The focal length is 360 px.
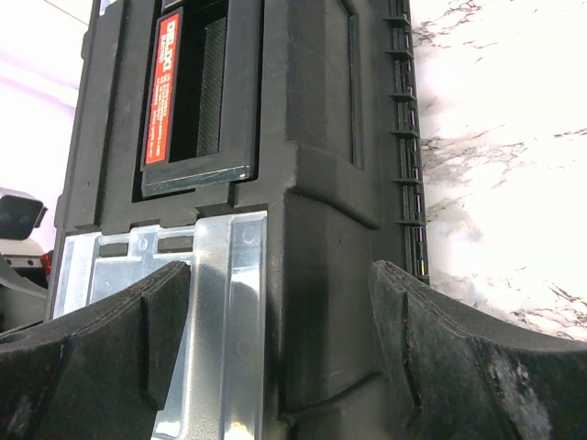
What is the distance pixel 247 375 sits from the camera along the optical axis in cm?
12.3

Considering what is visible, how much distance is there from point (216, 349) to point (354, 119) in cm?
13.6

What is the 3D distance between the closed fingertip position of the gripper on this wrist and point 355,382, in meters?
0.057

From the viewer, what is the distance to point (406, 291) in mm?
105

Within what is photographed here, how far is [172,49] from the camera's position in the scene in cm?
19.5

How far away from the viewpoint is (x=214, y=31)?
0.199 metres

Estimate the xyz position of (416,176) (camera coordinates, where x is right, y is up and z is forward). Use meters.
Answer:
(0.079, 0.030, 0.235)

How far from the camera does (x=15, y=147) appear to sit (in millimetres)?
706

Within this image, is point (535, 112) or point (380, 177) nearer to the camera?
point (380, 177)

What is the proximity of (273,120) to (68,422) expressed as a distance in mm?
119

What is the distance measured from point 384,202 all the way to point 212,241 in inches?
4.17

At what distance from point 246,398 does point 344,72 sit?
0.166 meters

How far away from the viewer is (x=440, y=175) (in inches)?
11.98

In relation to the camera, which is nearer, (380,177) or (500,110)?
(380,177)

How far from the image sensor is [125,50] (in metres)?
0.215

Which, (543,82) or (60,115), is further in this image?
(60,115)

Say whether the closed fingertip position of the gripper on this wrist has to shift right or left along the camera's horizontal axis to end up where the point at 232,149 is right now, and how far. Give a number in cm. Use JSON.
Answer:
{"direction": "left", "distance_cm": 2.1}

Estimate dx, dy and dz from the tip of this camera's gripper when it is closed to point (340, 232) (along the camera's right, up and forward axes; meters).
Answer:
(0.026, 0.015, 0.012)

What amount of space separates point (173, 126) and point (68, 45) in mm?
603

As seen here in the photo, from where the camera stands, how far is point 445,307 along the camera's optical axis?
0.300 ft

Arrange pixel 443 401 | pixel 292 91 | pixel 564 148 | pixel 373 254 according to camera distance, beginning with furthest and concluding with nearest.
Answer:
pixel 564 148, pixel 373 254, pixel 292 91, pixel 443 401

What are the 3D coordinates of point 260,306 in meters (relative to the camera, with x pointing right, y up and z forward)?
(-0.012, -0.030, 0.127)

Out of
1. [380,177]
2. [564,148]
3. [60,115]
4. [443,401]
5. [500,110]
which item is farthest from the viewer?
[60,115]

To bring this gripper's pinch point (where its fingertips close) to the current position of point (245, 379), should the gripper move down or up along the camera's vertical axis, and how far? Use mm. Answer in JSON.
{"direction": "down", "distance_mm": 35}

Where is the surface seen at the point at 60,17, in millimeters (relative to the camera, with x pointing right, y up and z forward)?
(-353, 305, 532)

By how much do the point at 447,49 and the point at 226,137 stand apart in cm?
26.1

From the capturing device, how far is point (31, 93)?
72.8cm
